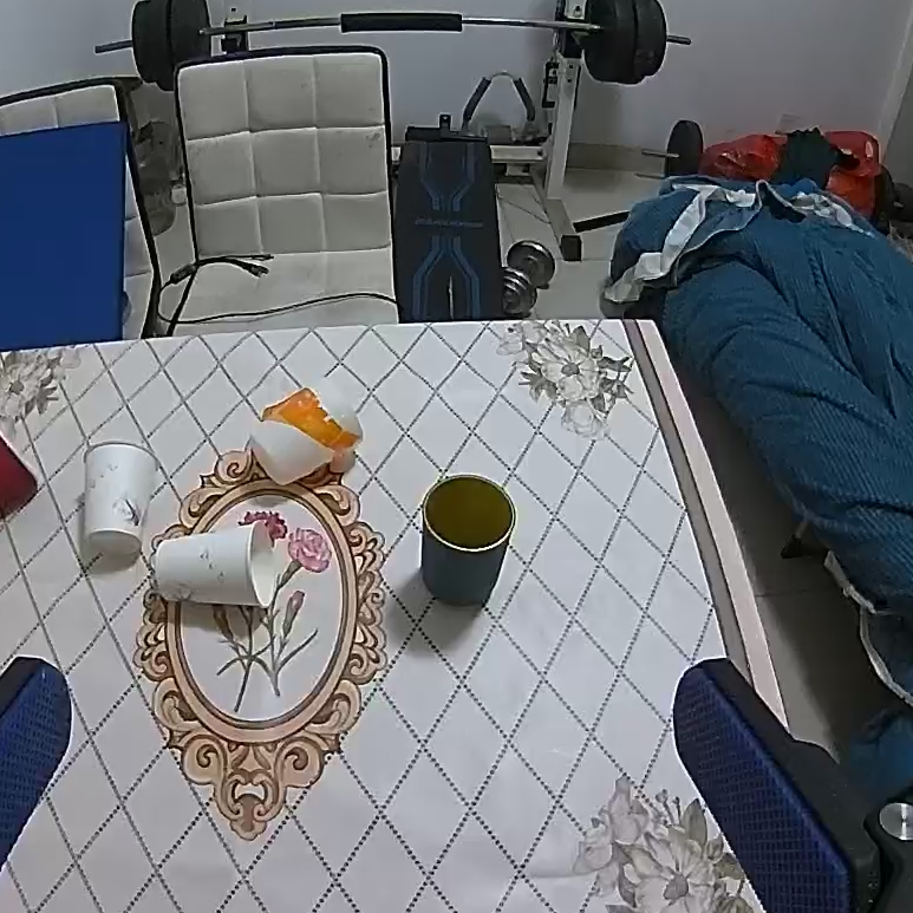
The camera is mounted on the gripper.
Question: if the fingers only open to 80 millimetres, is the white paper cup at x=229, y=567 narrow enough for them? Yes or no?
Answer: Yes

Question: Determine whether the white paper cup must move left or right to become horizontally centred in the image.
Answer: right

